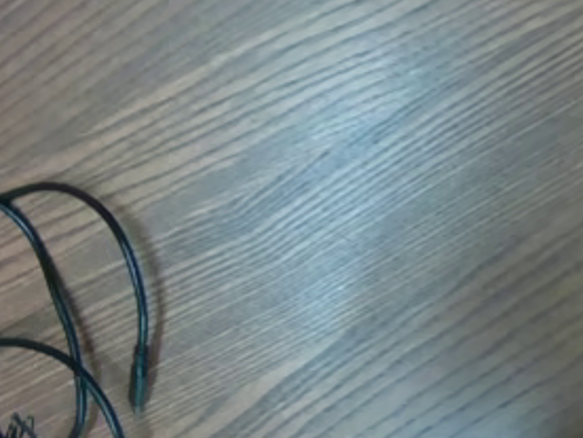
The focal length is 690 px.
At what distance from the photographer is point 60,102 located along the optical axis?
393mm

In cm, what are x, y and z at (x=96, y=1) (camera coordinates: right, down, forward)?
(-10.6, -12.0, 38.8)

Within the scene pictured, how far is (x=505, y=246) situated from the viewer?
0.352 meters

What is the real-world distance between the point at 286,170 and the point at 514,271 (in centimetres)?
13.3

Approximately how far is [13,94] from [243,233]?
0.151m

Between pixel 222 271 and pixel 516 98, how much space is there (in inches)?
7.18

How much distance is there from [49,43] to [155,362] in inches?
7.30

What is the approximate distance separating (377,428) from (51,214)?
0.213 m

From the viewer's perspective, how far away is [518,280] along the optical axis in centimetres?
35.1

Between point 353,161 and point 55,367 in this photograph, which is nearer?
point 353,161

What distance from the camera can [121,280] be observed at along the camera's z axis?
38.8 centimetres

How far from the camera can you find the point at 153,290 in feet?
1.263

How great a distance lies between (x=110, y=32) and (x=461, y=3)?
19.2 centimetres

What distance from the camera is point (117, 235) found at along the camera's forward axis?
386 mm

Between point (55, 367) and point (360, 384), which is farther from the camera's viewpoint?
point (55, 367)

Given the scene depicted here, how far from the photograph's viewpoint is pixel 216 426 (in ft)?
1.248

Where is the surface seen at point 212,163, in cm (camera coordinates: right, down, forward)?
(-4.2, -3.0, 37.8)

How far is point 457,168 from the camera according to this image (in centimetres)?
35.6

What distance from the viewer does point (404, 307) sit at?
14.25 inches

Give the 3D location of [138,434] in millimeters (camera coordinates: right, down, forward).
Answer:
(-83, 118, 388)
